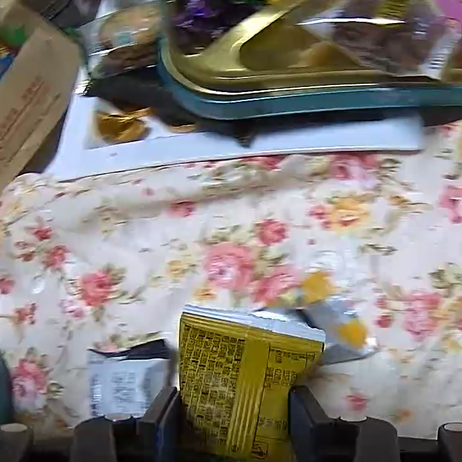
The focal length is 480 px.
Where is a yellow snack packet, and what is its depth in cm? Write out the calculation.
Position in the image: (242, 362)
Edge pixels: (228, 456), (255, 316)
Size in the image = sqrt((255 - 228)^2 + (456 - 316)^2) = 143 px
Actual size ≈ 4.4 cm
Distance from the camera = focal length * actual size / size in the image = 480 * 4.4 / 143 = 14.8 cm
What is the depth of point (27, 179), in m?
0.288
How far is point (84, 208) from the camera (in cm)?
25.7
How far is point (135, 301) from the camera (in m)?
0.260
